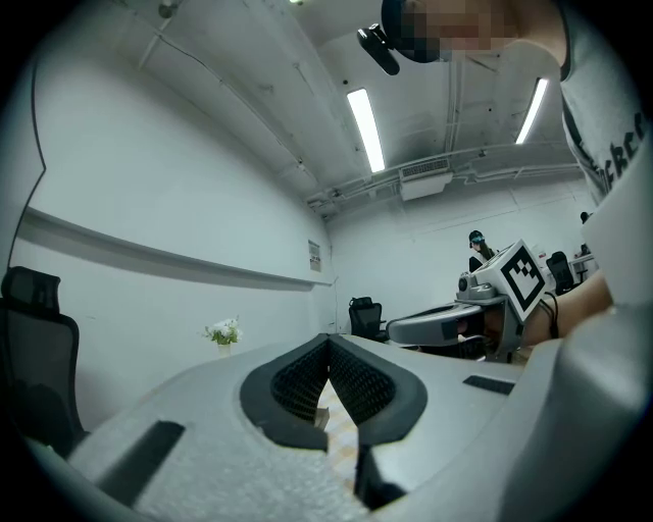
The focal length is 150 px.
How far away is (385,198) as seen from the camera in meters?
3.060

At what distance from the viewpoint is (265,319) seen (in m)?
1.633

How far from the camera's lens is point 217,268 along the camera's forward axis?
1.251m

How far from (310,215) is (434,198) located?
99.99 inches

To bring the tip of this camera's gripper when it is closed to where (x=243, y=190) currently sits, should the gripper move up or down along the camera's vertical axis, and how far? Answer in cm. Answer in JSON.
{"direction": "up", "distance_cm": 84.6}

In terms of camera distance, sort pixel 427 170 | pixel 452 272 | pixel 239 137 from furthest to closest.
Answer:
pixel 452 272 > pixel 427 170 > pixel 239 137

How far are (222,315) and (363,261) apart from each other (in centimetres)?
254.4

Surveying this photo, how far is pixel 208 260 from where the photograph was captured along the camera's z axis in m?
1.060

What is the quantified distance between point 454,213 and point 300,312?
3345 millimetres

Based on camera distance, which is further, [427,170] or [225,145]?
[427,170]

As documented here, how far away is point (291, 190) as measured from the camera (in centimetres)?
245.7

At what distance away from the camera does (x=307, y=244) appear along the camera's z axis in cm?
260.4

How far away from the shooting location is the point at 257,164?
1.767 m

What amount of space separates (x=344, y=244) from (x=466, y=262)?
243.5 cm

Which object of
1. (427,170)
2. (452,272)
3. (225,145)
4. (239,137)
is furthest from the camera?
(452,272)

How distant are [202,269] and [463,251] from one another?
375.9 centimetres

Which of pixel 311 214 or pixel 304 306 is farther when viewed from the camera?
pixel 311 214

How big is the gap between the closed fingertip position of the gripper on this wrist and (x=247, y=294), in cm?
165.7

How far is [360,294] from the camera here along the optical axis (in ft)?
9.646

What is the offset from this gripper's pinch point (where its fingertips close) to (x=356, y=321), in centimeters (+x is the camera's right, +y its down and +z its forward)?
(42.5, 84.7, 202.2)

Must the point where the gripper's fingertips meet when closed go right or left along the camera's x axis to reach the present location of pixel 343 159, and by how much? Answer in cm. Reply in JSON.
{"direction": "right", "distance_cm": 26.0}

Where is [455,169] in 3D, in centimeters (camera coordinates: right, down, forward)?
(235.5, -166.5, 207.3)

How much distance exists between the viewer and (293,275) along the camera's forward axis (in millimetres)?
2070

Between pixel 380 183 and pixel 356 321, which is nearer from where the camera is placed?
pixel 356 321

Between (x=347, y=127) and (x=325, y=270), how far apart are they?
7.924 ft

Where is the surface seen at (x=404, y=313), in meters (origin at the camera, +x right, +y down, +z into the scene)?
(1.413, 0.972, 2.540)

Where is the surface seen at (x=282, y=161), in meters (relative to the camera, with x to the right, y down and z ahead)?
(-0.653, -1.444, 1.964)
